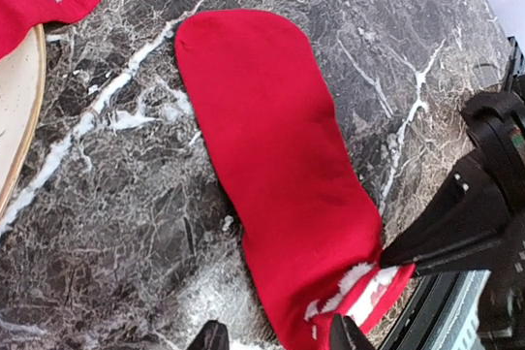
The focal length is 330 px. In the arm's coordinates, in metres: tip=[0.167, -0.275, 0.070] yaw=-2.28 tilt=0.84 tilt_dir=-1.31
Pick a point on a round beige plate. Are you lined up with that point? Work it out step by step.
Round beige plate: pixel (5, 107)
Spot straight below the gripper: (205, 297)
Gap right in the picture: about -0.092 m
Gap up in the picture: about 0.071 m
Picture right, in the arm's axes = (cos(yaw), sin(yaw)) = (cos(-2.28), sin(-2.28)) = (-0.651, -0.759)
Picture up, in the arm's axes = (-sin(yaw), cos(yaw)) = (0.759, -0.651)
Move = gap right * picture right + gap up * picture up = -0.092 * (-0.651, -0.759) + 0.071 * (0.759, -0.651) = (0.114, 0.024) m
Target = tip + move = (0.167, -0.275) + (0.114, 0.024) = (0.281, -0.251) m
Length of the move = sqrt(0.114^2 + 0.024^2) = 0.116 m
Lined up (within 0.02 m)? 0.116 >= 0.02, so no
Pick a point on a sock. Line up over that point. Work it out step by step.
Sock: pixel (257, 89)
Spot straight below the gripper: (205, 297)
Gap right in the picture: about 0.023 m
Gap up in the picture: about 0.104 m
Picture right, in the arm's axes = (cos(yaw), sin(yaw)) = (cos(-2.28), sin(-2.28)) = (-0.651, -0.759)
Picture up, in the arm's axes = (-sin(yaw), cos(yaw)) = (0.759, -0.651)
Move = gap right * picture right + gap up * picture up = 0.023 * (-0.651, -0.759) + 0.104 * (0.759, -0.651) = (0.064, -0.085) m
Target = tip + move = (0.167, -0.275) + (0.064, -0.085) = (0.231, -0.360) m
Length of the move = sqrt(0.064^2 + (-0.085)^2) = 0.106 m
Already lined up (within 0.02 m)? 0.106 >= 0.02, so no
